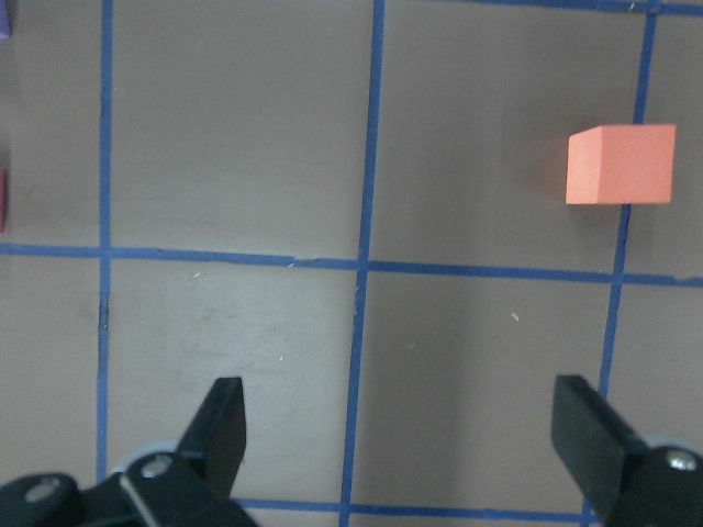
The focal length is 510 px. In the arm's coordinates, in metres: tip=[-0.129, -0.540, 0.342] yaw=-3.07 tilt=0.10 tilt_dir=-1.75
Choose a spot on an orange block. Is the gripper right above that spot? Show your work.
Orange block: pixel (621, 164)
Spot straight below the gripper: (372, 267)
Offset right in the image ≈ 0.197 m
Offset up in the image ≈ 0.085 m
Image right, in the arm's axes = (cos(yaw), sin(yaw)) = (cos(-3.07), sin(-3.07)) = (-0.997, -0.072)
Image up, in the arm's axes = (-sin(yaw), cos(yaw)) = (0.072, -0.997)
Move = offset right × image right + offset up × image up = 0.197 × (-0.997, -0.072) + 0.085 × (0.072, -0.997) = (-0.190, -0.099) m
Goal = tip + move = (-0.129, -0.540) + (-0.190, -0.099) = (-0.319, -0.639) m
Distance to move = √((-0.190)² + (-0.099)²) = 0.214 m
Lined up (within 0.02 m)? 0.214 ≥ 0.02, so no
